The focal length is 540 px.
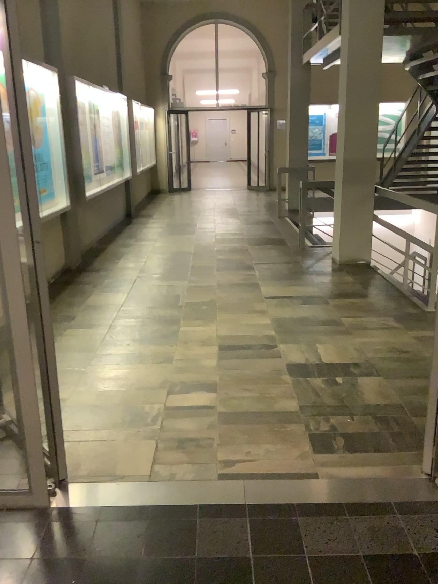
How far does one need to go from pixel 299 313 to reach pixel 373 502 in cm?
248

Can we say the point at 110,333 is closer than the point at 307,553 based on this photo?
No

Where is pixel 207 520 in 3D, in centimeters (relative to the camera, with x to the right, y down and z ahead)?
(-4, 90, 217)

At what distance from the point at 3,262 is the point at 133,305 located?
2870mm

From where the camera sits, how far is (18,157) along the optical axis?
2013mm

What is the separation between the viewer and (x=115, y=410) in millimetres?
3056

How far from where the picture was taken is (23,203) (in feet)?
6.80

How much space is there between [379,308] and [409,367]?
4.15ft

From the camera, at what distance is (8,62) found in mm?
1914

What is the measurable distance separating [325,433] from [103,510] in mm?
1168

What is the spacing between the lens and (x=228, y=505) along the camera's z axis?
2261 mm

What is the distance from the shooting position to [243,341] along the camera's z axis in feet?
13.3

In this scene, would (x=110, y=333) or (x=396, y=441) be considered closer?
(x=396, y=441)

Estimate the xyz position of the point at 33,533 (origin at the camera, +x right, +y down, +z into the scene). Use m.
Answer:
(-0.72, 0.93, 2.12)

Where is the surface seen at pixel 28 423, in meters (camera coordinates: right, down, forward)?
(-0.75, 0.52, 2.14)

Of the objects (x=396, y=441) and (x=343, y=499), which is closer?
(x=343, y=499)

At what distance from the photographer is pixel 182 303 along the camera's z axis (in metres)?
4.95

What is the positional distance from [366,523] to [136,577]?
0.90m

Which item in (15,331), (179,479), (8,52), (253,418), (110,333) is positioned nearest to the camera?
(8,52)

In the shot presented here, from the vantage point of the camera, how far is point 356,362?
365cm

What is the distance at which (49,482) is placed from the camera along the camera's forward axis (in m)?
2.35

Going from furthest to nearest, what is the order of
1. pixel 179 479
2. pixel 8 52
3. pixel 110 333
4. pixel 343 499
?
pixel 110 333 → pixel 179 479 → pixel 343 499 → pixel 8 52

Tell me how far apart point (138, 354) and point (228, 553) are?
2.00 meters
